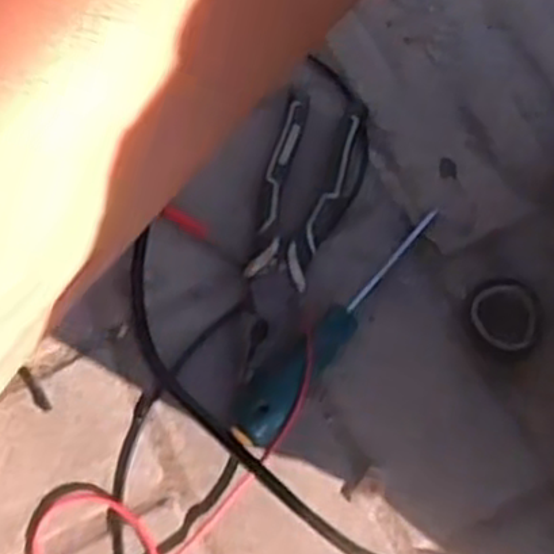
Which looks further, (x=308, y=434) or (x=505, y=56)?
(x=505, y=56)

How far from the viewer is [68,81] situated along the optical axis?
0.154 m

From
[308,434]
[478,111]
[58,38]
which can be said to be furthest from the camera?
[478,111]

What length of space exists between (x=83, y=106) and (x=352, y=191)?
0.438 metres

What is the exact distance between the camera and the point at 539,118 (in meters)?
0.616

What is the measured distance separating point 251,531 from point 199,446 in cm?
5.7

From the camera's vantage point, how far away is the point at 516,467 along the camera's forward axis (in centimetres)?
55.2

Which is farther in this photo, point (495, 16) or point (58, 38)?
point (495, 16)

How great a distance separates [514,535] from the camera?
1.776 feet

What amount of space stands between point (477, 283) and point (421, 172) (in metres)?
0.085

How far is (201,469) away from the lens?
0.551m

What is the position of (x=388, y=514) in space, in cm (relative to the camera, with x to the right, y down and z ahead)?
(6.5, 13.6, 54.2)

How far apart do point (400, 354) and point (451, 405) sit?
43 mm

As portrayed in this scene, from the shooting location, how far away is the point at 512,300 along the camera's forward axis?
0.553 metres

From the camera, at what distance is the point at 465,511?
0.544 meters

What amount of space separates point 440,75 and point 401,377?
8.34 inches

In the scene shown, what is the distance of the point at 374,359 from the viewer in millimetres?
566

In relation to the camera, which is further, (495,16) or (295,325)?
(495,16)

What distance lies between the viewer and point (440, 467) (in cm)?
55.1

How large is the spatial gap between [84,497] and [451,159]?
1.026 ft

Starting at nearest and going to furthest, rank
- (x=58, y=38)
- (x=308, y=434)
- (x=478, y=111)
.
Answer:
(x=58, y=38), (x=308, y=434), (x=478, y=111)

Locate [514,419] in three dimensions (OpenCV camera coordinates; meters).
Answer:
(0.144, 0.085, 0.559)

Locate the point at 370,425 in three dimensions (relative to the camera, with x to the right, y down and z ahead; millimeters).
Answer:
(56, 89, 556)
